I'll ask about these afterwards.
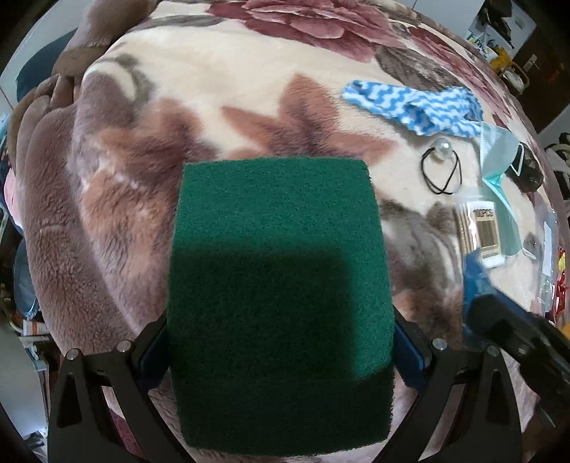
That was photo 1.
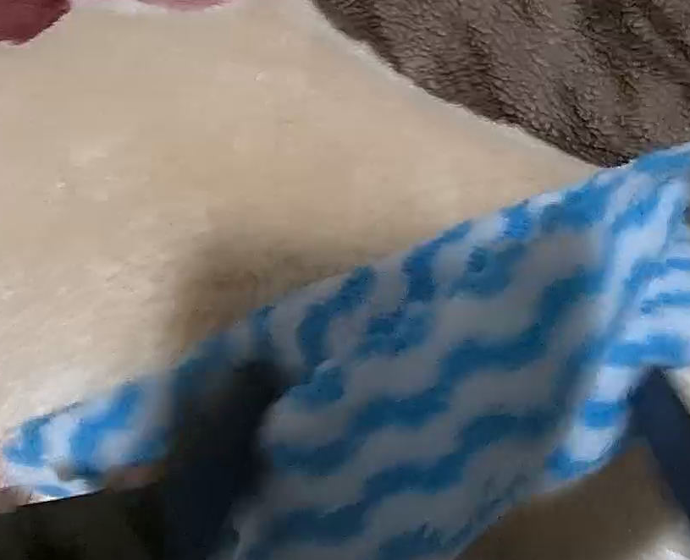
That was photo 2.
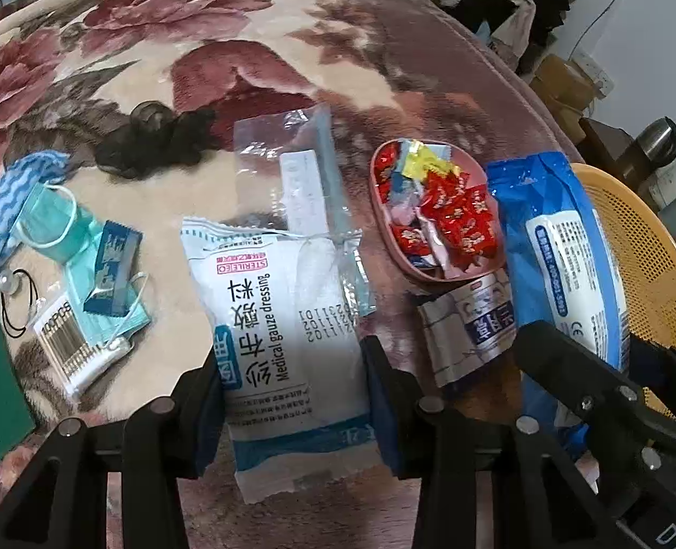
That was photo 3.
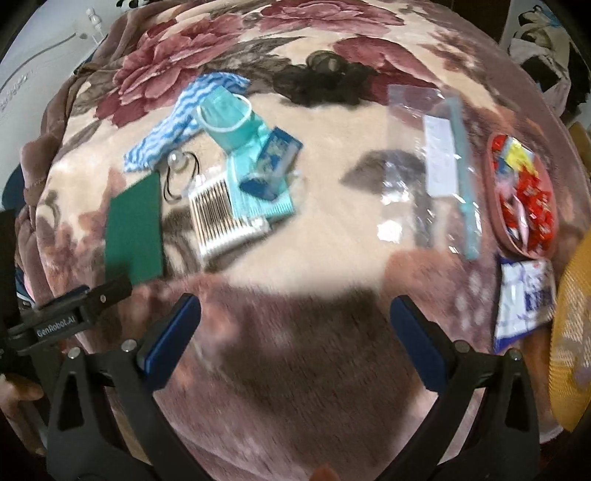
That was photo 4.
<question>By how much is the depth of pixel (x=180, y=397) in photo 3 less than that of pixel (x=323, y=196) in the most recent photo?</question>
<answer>12.1 cm</answer>
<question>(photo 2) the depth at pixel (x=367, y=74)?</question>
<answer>17.2 cm</answer>
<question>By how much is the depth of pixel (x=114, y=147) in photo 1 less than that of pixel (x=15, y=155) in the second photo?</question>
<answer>5.2 cm</answer>
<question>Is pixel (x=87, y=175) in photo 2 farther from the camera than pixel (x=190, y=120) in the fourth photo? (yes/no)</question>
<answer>no</answer>
